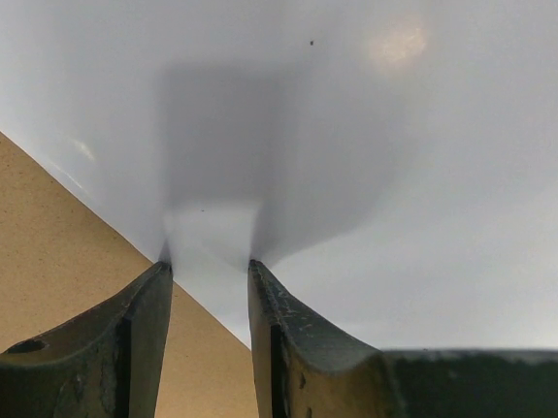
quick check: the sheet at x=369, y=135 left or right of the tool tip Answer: right
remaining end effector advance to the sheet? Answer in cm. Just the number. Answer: 1.3
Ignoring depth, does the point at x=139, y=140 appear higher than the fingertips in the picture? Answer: yes
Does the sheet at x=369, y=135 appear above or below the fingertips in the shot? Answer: above
